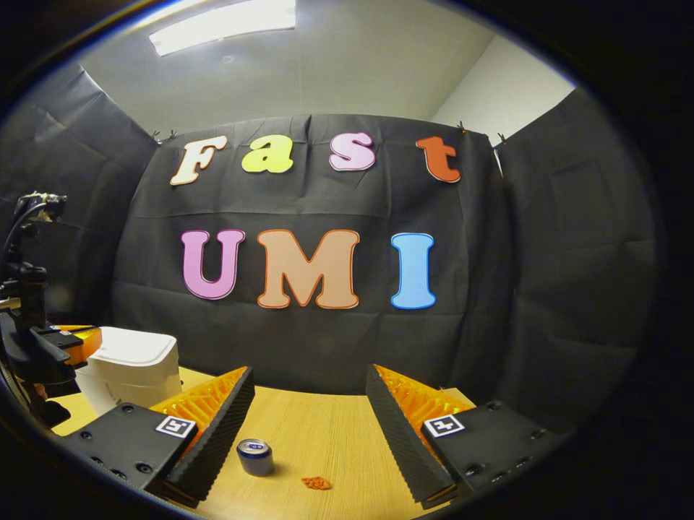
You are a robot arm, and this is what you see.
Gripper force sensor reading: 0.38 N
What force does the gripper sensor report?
The gripper sensor reports a force of 0.38 N.
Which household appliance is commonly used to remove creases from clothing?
A clothes iron
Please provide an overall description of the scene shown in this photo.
The photo is a wide, fisheye view of a wooden-topped table surrounded by black fabric drapes, on which large colourful letters are displayed. Two black and orange gripper fingers extend into view from the bottom, with a small can and a small orange-red item on the table between them. A white container and part of some black mechanical equipment appear on the left.
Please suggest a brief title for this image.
Robot Gripper Facing Colourful Letters
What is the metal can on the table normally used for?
Such a can is normally used for holding a beverage.
The garbage bin seen at (127, 375) and the pop can seen at (254, 457): distance?
About 24.8 centimetres, straight-line.
